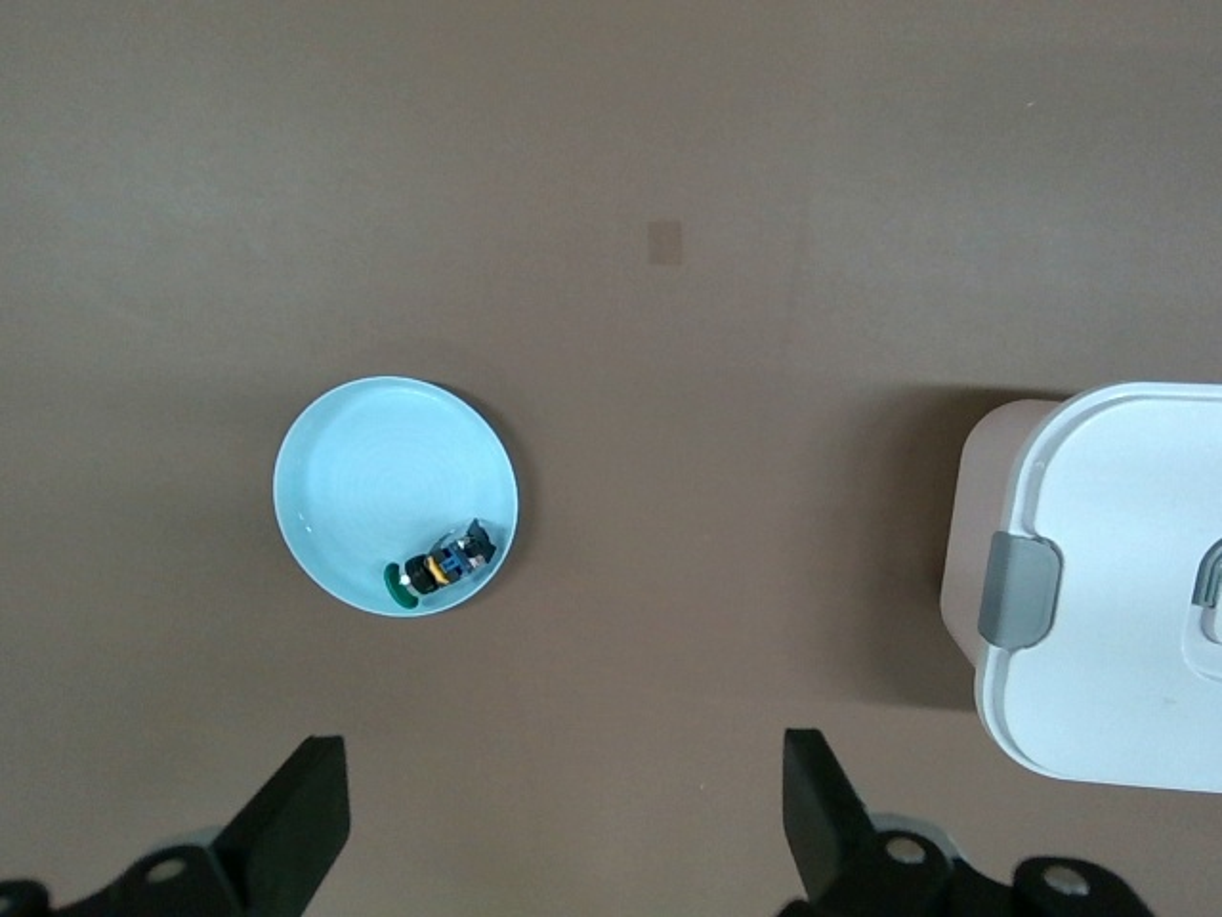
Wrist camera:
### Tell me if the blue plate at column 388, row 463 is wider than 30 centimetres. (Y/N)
N

